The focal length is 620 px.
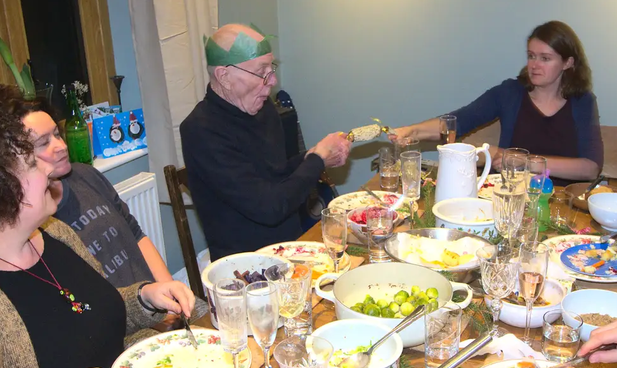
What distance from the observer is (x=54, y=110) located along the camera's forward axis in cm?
206

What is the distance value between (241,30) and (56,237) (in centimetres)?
114

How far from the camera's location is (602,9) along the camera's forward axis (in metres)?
3.56

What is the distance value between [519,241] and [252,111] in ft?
4.04

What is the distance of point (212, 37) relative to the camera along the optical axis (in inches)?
102

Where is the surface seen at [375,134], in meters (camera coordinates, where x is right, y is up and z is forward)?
(0.30, 0.22, 2.81)

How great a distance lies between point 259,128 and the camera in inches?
107

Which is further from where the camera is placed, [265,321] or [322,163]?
[322,163]

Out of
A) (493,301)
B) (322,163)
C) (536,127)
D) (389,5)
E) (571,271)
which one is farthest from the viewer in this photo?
(389,5)

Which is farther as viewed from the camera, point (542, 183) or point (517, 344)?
point (542, 183)

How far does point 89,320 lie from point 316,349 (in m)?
0.69

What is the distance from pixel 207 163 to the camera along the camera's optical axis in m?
2.50

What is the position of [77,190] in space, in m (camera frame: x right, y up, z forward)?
(-0.78, -0.03, 2.17)

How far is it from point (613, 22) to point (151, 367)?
3295mm

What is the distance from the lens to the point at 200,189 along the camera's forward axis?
260cm

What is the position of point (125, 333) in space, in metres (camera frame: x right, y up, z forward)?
(-0.53, -0.43, 1.83)

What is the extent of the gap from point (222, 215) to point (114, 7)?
5.05 ft

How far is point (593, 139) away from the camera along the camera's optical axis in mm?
3154

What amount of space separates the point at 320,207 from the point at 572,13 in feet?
6.30

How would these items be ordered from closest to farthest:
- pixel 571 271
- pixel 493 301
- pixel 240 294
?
pixel 240 294 → pixel 493 301 → pixel 571 271

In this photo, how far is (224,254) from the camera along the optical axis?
2617 mm

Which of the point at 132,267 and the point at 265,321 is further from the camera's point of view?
the point at 132,267

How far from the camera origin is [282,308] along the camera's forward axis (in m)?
1.43
